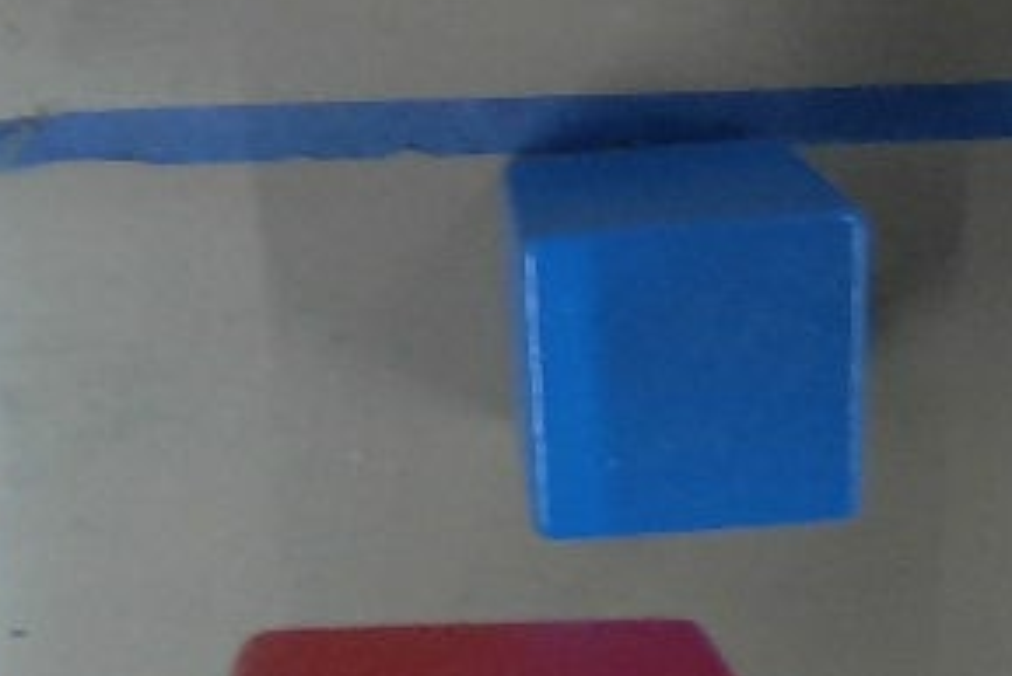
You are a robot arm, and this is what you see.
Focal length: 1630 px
Operator: Does the blue block at [688, 278] come in narrower than 12 centimetres? Answer yes or no.
Robot: yes
Operator: Does the blue block at [688, 278] need to be pushed right or left to be horizontally centred in the photo?
Robot: left
